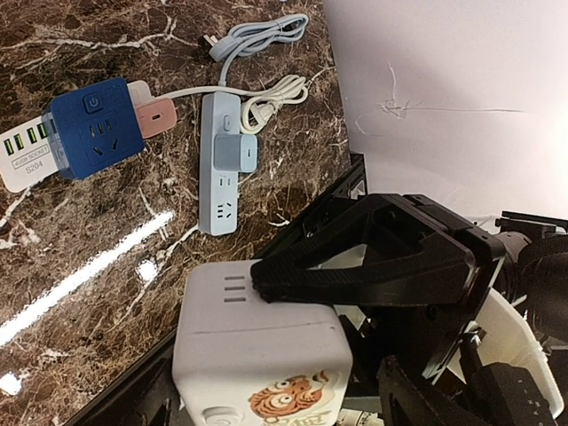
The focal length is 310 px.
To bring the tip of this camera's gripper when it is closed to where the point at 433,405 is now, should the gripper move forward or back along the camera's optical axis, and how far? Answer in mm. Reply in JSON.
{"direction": "back", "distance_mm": 34}

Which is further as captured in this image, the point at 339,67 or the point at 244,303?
the point at 339,67

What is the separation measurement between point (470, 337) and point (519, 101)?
59.2 cm

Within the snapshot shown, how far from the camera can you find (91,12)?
216mm

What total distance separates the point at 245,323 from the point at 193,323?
1.7cm

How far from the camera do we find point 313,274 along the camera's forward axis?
10.1 centimetres

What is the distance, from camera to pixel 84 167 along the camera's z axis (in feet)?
0.570

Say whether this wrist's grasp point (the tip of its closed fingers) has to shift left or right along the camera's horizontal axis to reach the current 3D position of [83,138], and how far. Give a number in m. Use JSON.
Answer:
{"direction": "left", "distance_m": 0.130}

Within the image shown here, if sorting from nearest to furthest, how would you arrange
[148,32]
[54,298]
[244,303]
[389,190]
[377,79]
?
[244,303], [54,298], [148,32], [377,79], [389,190]

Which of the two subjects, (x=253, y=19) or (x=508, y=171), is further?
(x=508, y=171)

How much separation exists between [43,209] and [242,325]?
0.799 feet

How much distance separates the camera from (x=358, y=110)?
67.7cm

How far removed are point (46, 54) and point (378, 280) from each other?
0.311 meters

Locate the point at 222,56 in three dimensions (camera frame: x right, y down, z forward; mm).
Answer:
(-67, -194, 337)

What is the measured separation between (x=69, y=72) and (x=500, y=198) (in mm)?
804

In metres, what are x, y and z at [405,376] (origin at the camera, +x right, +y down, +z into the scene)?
(0.038, 0.048, 0.076)

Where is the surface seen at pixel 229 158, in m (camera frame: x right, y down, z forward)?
(-0.052, -0.061, 0.328)

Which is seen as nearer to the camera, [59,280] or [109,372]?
[59,280]

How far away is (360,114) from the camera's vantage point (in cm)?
68.0

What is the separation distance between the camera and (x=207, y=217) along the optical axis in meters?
0.360

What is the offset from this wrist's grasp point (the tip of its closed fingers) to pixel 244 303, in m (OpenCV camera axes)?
(-0.013, -0.024, 0.006)

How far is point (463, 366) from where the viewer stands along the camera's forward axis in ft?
0.344

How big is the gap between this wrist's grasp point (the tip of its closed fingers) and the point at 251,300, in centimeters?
2.8

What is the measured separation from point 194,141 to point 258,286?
0.291 metres

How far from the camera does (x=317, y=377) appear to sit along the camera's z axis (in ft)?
0.269

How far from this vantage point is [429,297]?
0.326ft

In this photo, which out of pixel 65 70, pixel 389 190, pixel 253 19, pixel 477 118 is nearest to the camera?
pixel 65 70
